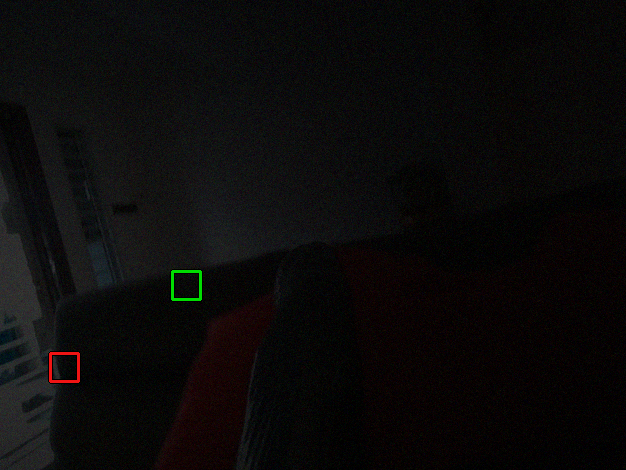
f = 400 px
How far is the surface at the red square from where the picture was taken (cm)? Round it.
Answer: 96cm
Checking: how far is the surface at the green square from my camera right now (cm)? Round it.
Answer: 86cm
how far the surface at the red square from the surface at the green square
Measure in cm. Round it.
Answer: 40cm
